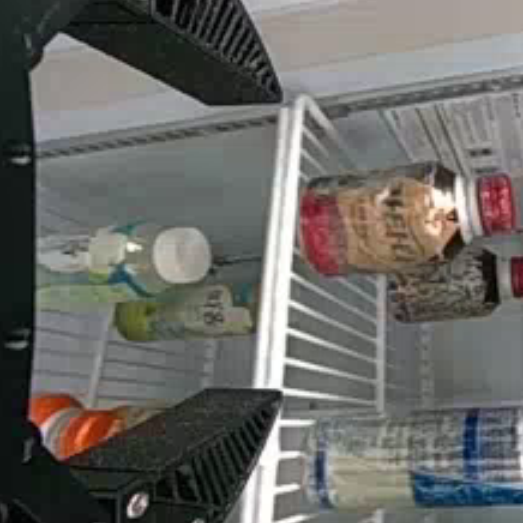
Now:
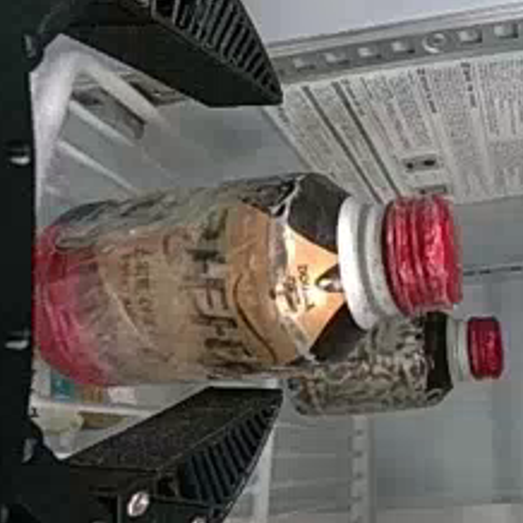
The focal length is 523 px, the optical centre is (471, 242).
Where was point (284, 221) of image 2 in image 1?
[431, 186]
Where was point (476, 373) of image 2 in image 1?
[516, 293]
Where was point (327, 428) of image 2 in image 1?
[408, 338]
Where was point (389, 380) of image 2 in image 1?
[459, 295]
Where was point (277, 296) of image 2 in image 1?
[428, 223]
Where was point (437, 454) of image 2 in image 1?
[484, 365]
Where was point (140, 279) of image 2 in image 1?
[360, 215]
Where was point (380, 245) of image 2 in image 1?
[476, 198]
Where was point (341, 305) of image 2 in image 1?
[457, 229]
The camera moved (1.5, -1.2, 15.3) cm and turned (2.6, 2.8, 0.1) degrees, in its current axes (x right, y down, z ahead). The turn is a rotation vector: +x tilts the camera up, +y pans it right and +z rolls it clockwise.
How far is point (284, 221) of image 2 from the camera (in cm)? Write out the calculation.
Match in image 1: (431, 186)
Lens distortion: small
With the camera's turn undone = (431, 186) rotated by (-2.6, -2.8, -0.1) degrees = (405, 210)
Shift in x = 405 − 284 = 121 px
Pixels from centre = 405 − 471 = -66 px
Depth = (focal length × move right − pixels from centre × move ahead) / shift = (523 × 1.5 − (-66) × 15.3) / 121 = (784.5 − (-1009.8)) / 121 = 1794.3 / 121 = 14.8 cm
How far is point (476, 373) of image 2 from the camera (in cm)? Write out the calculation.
Match in image 1: (516, 293)
Lens distortion: small
With the camera's turn undone = (516, 293) rotated by (-2.6, -2.8, -0.1) degrees = (491, 317)
Shift in y = 317 − 373 = -56 px
Pixels from centre = 317 − 242 = 75 px
Depth = (focal length × move down − pixels from centre × move ahead) / shift = (523 × (-1.2) − 75 × 15.3) / (-56) = (-627.6 − 1147.5) / (-56) = -1775.1 / (-56) = 31.7 cm
